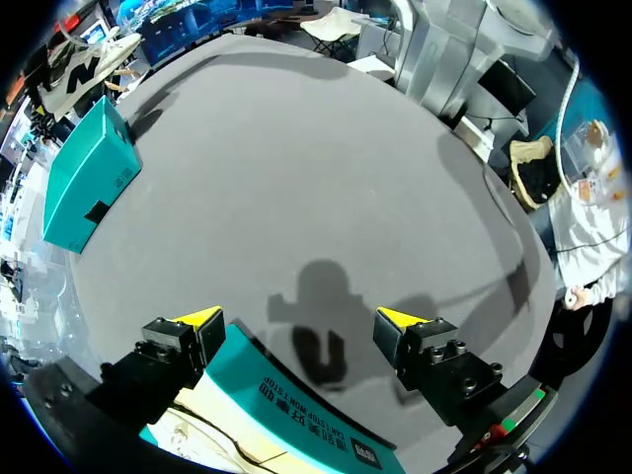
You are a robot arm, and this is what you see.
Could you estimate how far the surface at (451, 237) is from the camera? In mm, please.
304 mm
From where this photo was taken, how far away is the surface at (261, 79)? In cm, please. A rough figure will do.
42 cm
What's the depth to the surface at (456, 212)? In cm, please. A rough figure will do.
32 cm
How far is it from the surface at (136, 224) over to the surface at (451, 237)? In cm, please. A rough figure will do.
59 cm
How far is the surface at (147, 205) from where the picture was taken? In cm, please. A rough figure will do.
32 cm
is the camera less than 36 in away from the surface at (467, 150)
yes
